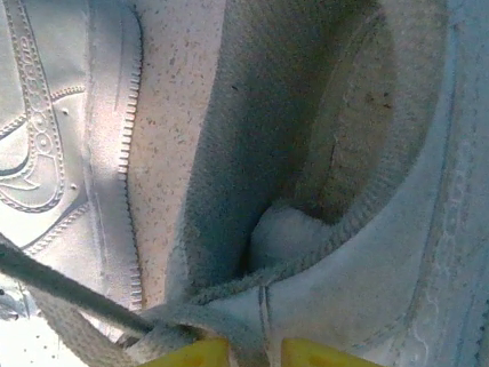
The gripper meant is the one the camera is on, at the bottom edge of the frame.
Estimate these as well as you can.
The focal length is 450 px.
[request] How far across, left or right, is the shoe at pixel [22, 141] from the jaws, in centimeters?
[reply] Left 11.8 centimeters.
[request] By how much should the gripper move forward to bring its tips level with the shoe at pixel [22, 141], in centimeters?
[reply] Approx. 14.8 centimeters.
